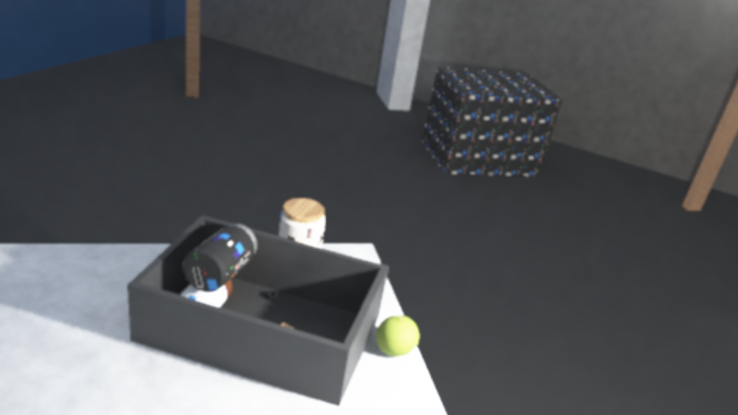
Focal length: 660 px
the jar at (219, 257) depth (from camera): 111.1 centimeters
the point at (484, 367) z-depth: 211.2 centimeters
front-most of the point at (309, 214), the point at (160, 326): the point at (160, 326)
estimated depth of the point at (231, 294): 127.1 centimeters
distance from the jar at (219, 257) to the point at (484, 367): 125.5 centimeters
